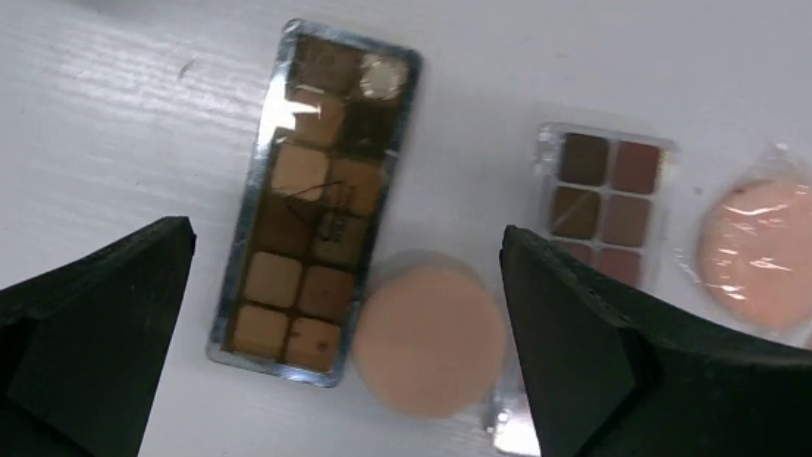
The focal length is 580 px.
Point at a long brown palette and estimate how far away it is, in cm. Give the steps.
Pixel: (319, 202)
Edges: (271, 374), (356, 34)
Apparent size = √((356 − 271)² + (374 − 34)²) = 350 px
Actual size ≈ 13.2 cm
Distance from the camera = focal length × actual size ÷ apparent size = 580 × 13.2 ÷ 350 = 21.9 cm
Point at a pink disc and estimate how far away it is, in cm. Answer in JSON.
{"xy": [765, 256], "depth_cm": 22.2}
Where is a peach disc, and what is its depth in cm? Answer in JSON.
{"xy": [428, 334], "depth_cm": 21.9}
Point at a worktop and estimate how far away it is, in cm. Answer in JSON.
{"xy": [74, 63], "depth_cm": 21.3}
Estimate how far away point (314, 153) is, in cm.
21.4
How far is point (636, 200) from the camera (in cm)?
22.3
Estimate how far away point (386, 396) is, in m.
0.22
